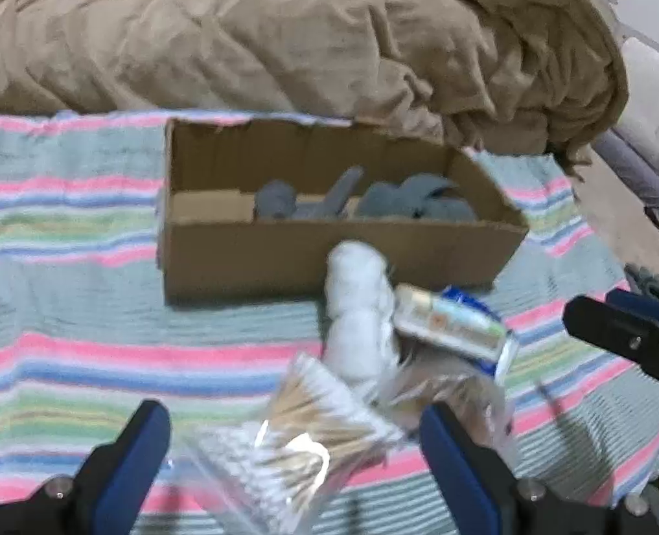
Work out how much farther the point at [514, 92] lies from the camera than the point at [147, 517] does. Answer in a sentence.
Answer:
The point at [514, 92] is farther by 33.3 centimeters.
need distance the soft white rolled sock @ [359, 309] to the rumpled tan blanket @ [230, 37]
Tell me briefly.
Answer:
approx 34.6 centimeters
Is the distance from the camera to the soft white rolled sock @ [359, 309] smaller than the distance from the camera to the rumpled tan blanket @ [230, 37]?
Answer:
yes
